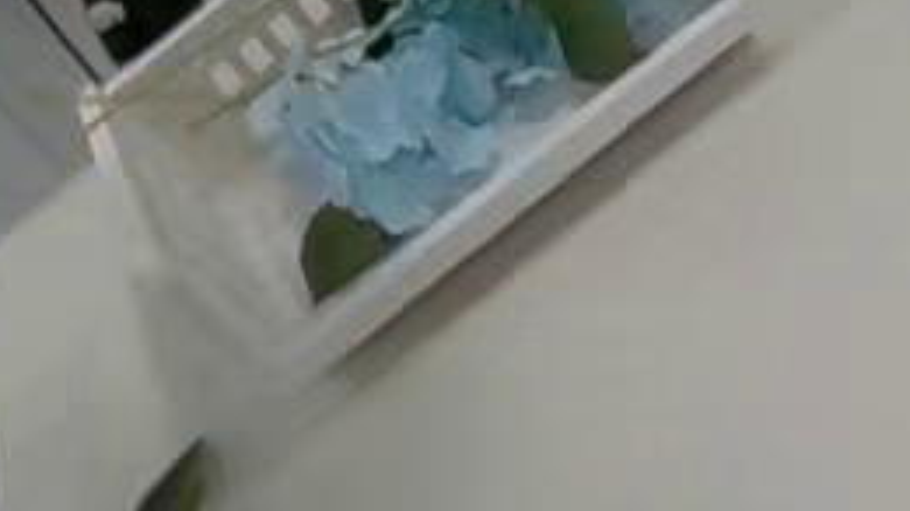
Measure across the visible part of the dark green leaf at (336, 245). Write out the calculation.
True size: about 4.8 cm
Opposite edges: (306, 269), (366, 222)
Apparent size = sqrt((366 - 306)^2 + (269 - 222)^2) = 76 px
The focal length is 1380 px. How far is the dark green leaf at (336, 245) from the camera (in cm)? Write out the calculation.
Depth = focal length * true size / apparent size = 1380 * 4.8 / 76 = 87.2 cm
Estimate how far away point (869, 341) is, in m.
0.594
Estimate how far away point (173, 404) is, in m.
0.831
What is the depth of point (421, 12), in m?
0.792
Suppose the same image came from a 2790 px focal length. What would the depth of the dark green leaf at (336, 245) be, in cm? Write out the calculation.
Depth = focal length * true size / apparent size = 2790 * 4.8 / 76 = 176.2 cm
